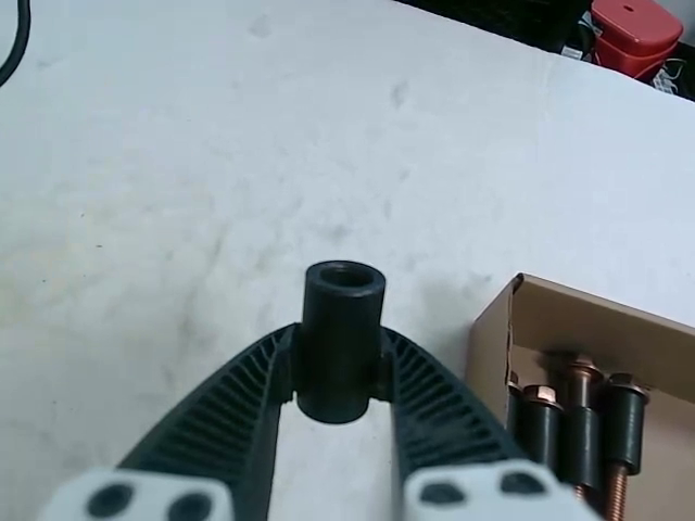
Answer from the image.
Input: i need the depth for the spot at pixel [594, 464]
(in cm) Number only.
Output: 21.1
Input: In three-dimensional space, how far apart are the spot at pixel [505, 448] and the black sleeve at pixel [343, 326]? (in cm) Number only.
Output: 4.4
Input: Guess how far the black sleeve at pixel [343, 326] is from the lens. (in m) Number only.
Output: 0.114
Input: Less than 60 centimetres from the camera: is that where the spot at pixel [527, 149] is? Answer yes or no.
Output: yes
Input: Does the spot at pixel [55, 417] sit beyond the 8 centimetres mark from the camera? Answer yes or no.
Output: yes
